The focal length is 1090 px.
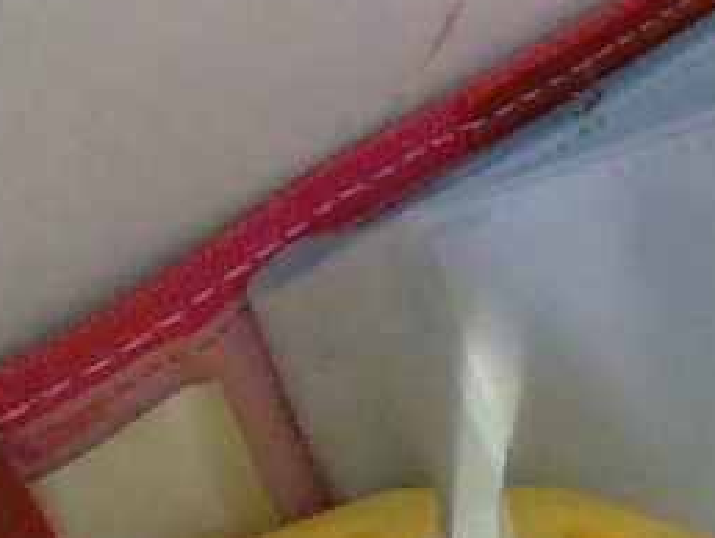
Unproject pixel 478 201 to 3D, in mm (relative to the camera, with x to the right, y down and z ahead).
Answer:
(10, -6, 91)

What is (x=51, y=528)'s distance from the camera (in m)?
0.08

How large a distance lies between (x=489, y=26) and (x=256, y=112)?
24 millimetres

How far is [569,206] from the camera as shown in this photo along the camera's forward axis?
0.10 metres

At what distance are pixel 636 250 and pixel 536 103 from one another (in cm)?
1.7

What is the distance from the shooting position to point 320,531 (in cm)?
8.4

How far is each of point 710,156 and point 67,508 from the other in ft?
0.21

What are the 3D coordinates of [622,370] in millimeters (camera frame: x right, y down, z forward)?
(25, 9, 102)

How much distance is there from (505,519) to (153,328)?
31 millimetres

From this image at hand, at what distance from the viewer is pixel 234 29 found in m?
0.08

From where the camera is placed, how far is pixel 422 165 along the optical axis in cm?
9.1

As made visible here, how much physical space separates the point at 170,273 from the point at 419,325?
0.02m

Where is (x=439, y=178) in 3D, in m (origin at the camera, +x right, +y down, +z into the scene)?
(0.007, -0.008, 0.092)

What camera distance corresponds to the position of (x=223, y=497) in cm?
8.8

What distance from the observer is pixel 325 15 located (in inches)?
3.32

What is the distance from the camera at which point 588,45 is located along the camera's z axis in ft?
0.33

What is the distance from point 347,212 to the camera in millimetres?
88

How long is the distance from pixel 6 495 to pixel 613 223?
55 mm
